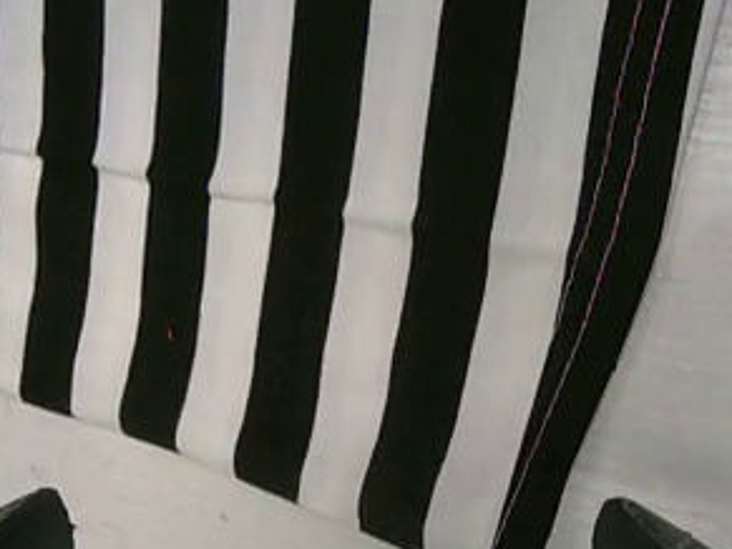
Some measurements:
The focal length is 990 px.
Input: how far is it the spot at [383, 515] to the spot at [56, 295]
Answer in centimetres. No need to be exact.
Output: Around 12 cm
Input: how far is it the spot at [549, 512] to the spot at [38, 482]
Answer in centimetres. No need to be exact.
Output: Around 16 cm
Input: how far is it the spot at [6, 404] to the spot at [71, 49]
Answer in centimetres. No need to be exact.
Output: Around 11 cm
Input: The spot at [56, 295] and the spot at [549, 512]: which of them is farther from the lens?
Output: The spot at [56, 295]
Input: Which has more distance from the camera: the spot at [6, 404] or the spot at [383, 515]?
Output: The spot at [6, 404]
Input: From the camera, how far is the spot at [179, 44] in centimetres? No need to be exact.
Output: Around 27 cm
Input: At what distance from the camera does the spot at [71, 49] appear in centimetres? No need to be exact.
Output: Around 28 cm
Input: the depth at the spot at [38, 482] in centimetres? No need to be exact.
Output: Around 30 cm
